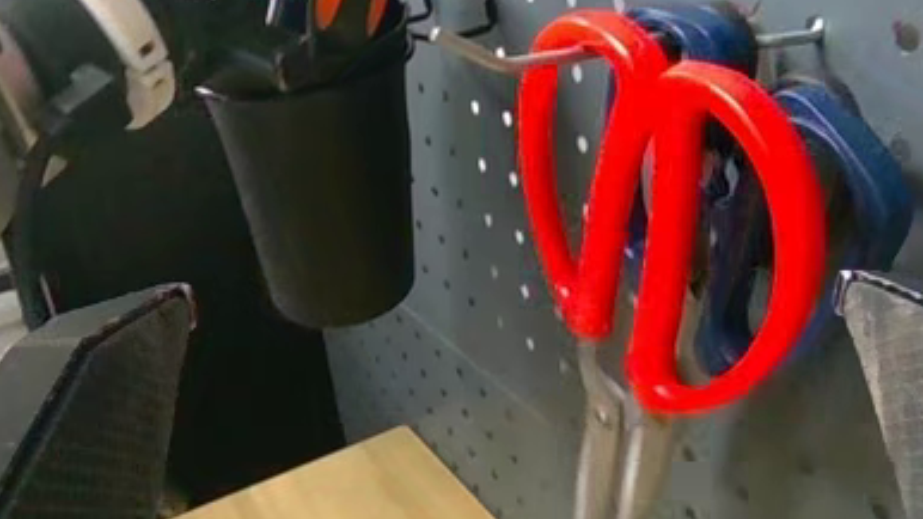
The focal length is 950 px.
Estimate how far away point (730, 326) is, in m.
0.23
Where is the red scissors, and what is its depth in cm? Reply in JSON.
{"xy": [668, 101], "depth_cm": 20.2}
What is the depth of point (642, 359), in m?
0.23
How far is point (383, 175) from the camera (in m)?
0.33
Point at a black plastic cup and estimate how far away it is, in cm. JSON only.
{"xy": [316, 159], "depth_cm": 31.3}
